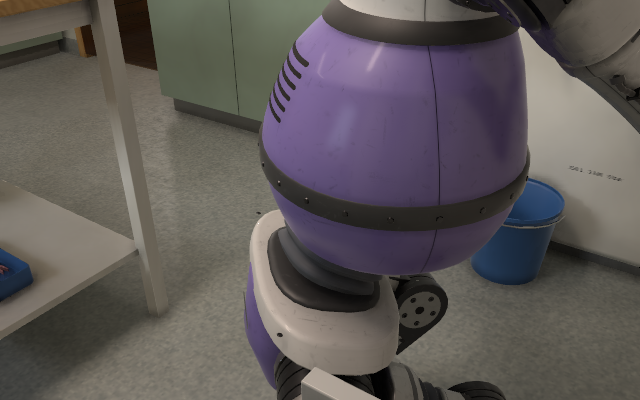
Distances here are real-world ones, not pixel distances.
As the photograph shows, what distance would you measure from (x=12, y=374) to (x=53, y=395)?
0.472 ft

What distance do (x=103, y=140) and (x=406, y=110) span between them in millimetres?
2306

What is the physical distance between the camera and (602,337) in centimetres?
154.5

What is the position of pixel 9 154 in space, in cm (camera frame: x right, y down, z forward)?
(-133.2, -19.5, 257.3)

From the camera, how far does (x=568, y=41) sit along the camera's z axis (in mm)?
501

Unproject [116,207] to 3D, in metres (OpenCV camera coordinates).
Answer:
(-0.735, 0.027, 2.164)

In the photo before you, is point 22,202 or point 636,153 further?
point 22,202

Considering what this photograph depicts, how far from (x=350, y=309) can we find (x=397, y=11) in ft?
1.345

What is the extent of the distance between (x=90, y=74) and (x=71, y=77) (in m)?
0.107

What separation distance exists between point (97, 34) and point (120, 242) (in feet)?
1.814

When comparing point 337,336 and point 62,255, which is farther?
point 62,255

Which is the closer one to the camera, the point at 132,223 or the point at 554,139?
the point at 132,223

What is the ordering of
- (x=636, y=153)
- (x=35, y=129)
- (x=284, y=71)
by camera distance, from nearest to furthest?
(x=284, y=71)
(x=636, y=153)
(x=35, y=129)

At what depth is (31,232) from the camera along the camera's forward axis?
1616 mm

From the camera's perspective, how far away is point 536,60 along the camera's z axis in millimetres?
1654

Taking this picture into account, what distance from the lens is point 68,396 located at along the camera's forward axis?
140.3cm

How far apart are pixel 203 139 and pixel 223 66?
0.338 m

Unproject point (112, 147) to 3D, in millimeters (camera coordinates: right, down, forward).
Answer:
(-906, -229, 2619)

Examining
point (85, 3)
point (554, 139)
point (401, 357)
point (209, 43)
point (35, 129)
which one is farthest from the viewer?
point (35, 129)

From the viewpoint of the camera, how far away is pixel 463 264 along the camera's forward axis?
183.0 centimetres

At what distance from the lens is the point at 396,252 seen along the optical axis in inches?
27.89

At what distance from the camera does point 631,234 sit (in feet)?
5.591

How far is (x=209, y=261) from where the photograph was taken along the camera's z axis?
1865 mm
